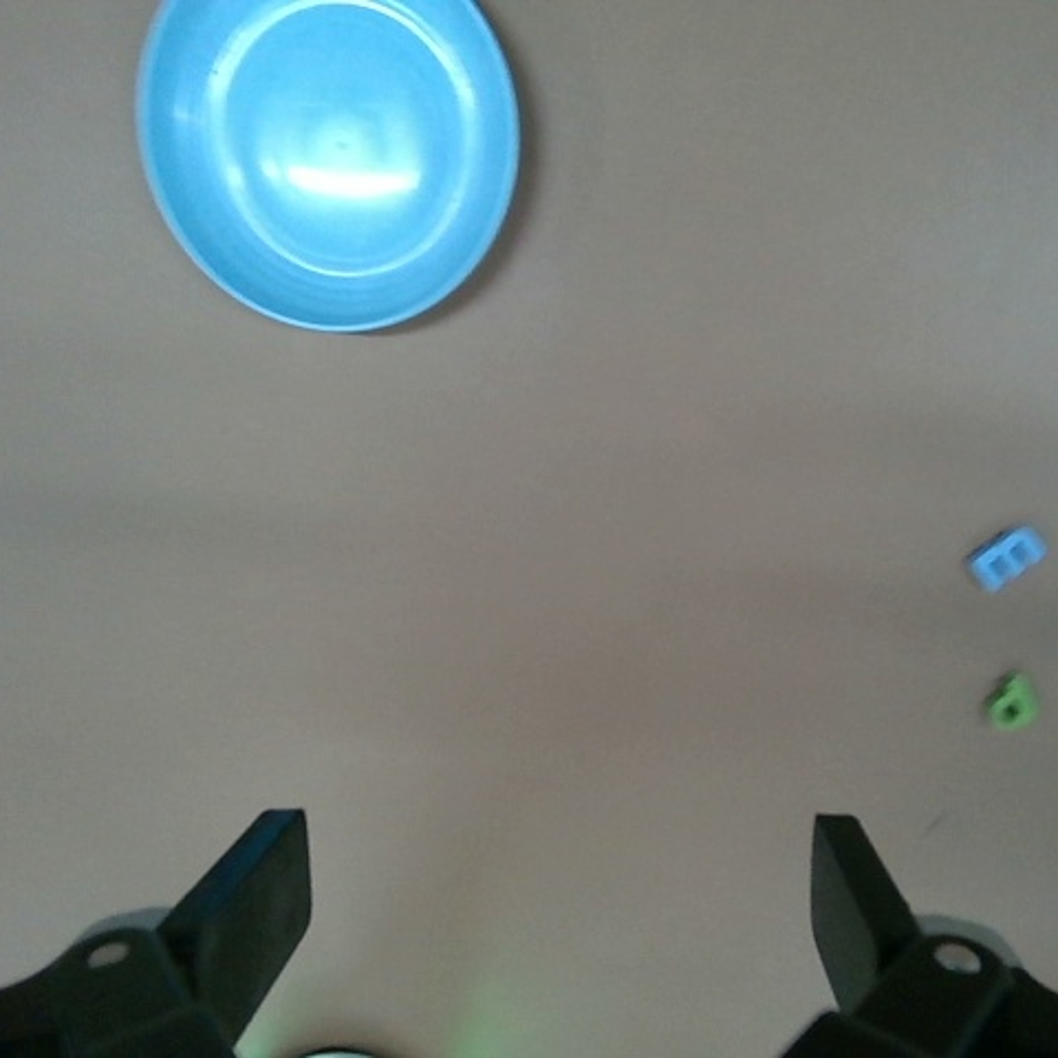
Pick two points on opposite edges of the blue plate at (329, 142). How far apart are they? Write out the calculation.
Actual span ≈ 19.7 cm
Edge pixels: (144, 165), (516, 165)
Apparent span = 516 - 144 = 372 px
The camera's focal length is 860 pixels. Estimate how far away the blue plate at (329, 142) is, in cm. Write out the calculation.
Distance = focal length × actual span / apparent span = 860 × 19.7 / 372 = 45.5 cm
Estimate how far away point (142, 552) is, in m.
0.53
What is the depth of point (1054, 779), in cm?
54.3
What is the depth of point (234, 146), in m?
0.46
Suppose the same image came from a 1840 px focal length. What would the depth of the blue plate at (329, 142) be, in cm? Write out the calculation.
Distance = focal length × actual span / apparent span = 1840 × 19.7 / 372 = 97.4 cm
